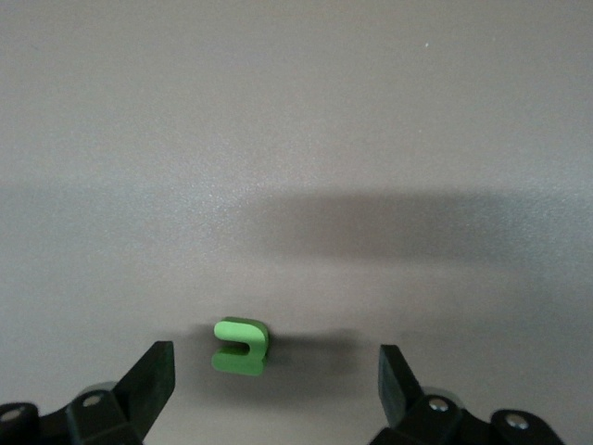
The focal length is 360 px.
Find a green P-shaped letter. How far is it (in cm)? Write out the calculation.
Pixel: (246, 361)
Edge pixels: (236, 372), (243, 319)
Apparent size = √((243 − 236)² + (372 − 319)²) = 53 px
Physical size ≈ 2.4 cm
Depth = focal length × physical size ÷ apparent size = 360 × 2.4 ÷ 53 = 16.3 cm
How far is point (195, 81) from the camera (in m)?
0.166
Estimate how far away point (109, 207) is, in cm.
17.2
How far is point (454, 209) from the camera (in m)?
0.159
